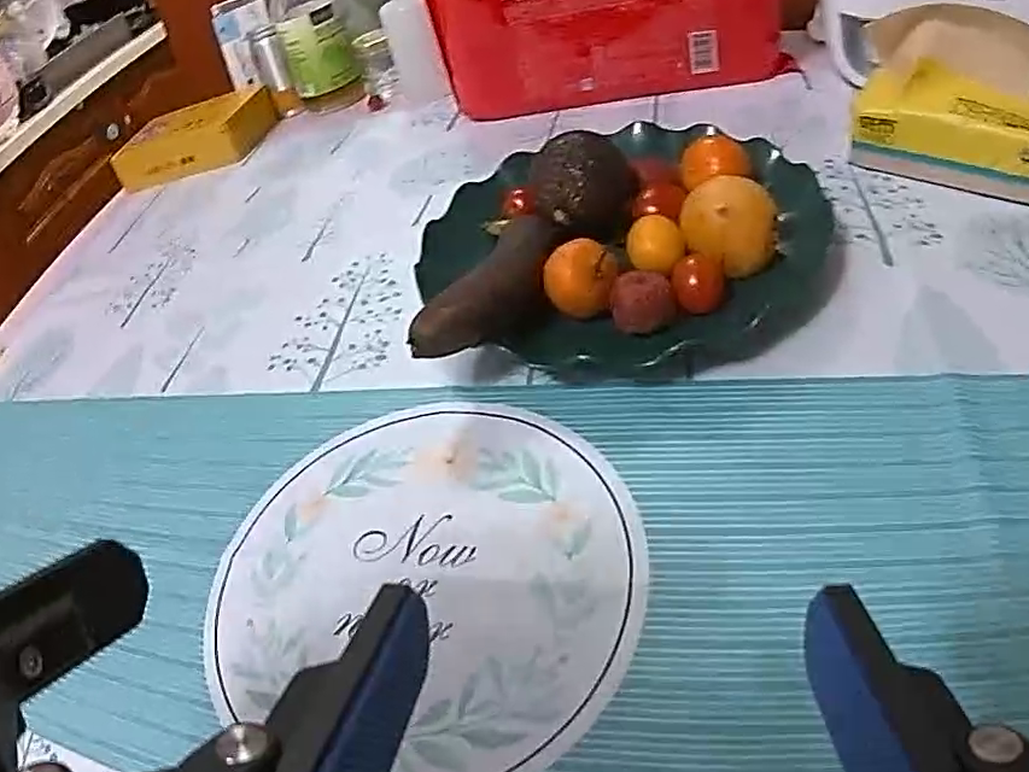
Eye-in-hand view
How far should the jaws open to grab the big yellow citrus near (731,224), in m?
About 0.054 m.
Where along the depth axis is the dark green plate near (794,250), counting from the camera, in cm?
About 38.9 cm.
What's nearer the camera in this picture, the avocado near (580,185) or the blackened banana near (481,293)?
The blackened banana.
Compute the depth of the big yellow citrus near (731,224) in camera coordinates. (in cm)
About 36.9 cm.
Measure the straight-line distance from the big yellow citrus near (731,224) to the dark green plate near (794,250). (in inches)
About 1.7 in.
